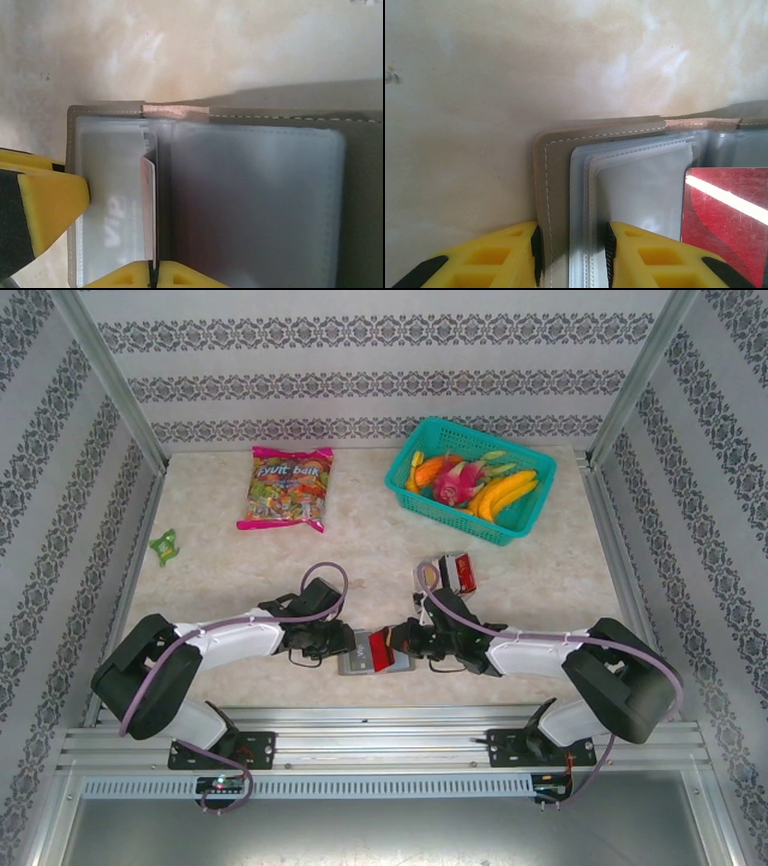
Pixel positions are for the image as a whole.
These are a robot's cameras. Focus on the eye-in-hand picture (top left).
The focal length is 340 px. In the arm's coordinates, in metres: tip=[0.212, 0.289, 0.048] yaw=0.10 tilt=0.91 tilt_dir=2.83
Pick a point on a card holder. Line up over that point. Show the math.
Card holder: pixel (375, 227)
Spot straight below the gripper: (226, 250)
Error right in the picture ≈ 0.041 m
Error up in the picture ≈ 0.017 m
Picture right, in the arm's axes = (cos(yaw), sin(yaw)) = (cos(0.10), sin(0.10)) = (0.995, 0.100)
Picture up, in the arm's axes = (-sin(yaw), cos(yaw)) = (-0.100, 0.995)
Move = error right × picture right + error up × picture up = 0.041 × (0.995, 0.100) + 0.017 × (-0.100, 0.995) = (0.039, 0.021) m
Goal = tip + move = (0.212, 0.289) + (0.039, 0.021) = (0.251, 0.310) m
Distance to move = √(0.039² + 0.021²) = 0.044 m
Lined up before the move (within 0.02 m)? 0.044 ≥ 0.02, so no
